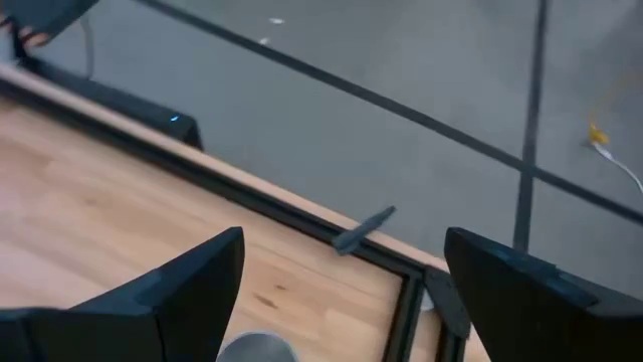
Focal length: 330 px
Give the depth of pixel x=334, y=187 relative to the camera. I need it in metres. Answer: 1.424
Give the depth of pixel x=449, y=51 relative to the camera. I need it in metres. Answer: 2.039
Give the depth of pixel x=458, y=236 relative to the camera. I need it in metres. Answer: 0.098
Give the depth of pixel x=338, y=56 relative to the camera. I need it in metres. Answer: 1.815
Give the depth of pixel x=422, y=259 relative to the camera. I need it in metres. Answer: 0.395
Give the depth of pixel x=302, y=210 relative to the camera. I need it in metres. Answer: 0.390
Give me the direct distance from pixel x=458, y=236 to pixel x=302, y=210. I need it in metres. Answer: 0.298
